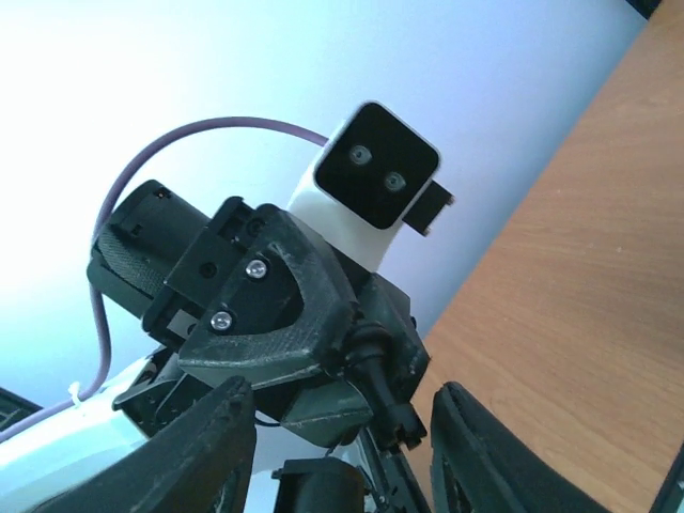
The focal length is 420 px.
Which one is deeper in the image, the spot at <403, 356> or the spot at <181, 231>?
The spot at <181, 231>.
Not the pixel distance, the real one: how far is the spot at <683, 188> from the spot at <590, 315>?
About 13.8 centimetres.
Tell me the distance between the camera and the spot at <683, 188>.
About 36.4 centimetres.
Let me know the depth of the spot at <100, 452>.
About 28.7 centimetres.
